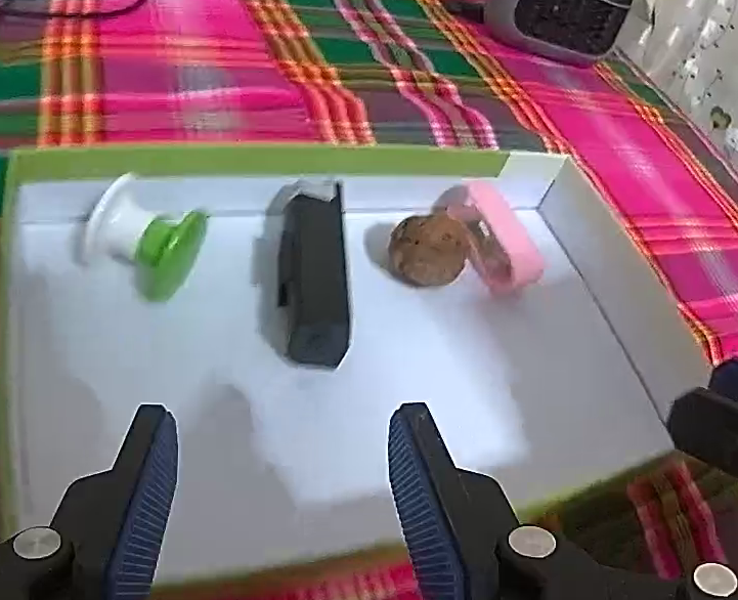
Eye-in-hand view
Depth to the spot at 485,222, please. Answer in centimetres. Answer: The depth is 25.1cm.
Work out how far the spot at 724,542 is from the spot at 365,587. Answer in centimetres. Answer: approx 15.4cm
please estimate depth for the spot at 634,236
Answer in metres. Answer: Depth: 0.324m.
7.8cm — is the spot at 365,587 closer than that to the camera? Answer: No
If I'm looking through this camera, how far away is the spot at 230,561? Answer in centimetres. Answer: Approximately 16.0cm.
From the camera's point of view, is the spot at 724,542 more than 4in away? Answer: Yes
